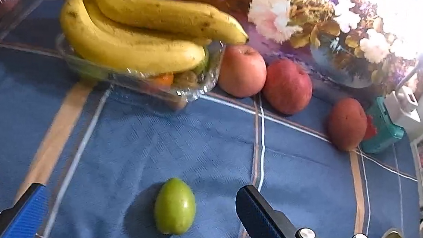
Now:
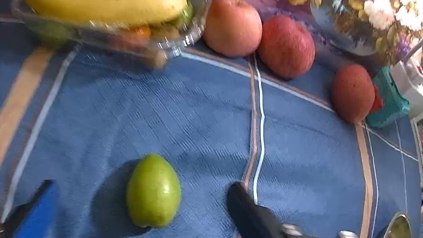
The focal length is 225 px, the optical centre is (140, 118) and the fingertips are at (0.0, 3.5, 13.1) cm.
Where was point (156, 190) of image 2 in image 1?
[177, 205]
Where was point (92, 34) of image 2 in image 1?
[128, 79]
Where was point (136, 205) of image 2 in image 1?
[161, 217]
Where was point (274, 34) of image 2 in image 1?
[277, 77]
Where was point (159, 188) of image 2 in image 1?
[180, 203]
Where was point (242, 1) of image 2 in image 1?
[250, 49]
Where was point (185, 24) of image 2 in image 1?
[203, 73]
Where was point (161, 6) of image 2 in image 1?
[184, 58]
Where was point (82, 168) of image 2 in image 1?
[118, 187]
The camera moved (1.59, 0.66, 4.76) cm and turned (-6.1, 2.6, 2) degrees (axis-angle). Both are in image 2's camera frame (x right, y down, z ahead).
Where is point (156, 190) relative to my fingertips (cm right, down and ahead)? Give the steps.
Match in image 1: (177, 205)
Lens distortion: too large to triangulate
Depth ≈ 13.8 cm
Right of the camera ≈ 1.0 cm
Down from the camera ≈ 4.6 cm
Offset = (right, down, depth) − fingertips = (1.0, 4.6, 13.8) − (0.0, 3.5, 13.1) = (1.0, 1.1, 0.7) cm
If I closed now, would that point be between the fingertips? maybe
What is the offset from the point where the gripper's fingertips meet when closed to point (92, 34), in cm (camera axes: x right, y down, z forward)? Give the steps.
Match in image 1: (128, 79)
Lens distortion: too large to triangulate
Depth ≈ 19.0 cm
Right of the camera ≈ -4.3 cm
Down from the camera ≈ -7.5 cm
Offset = (right, down, depth) − fingertips = (-4.3, -7.5, 19.0) − (0.0, 3.5, 13.1) = (-4.3, -11.0, 5.9) cm
If I closed now, would that point be between the fingertips? no
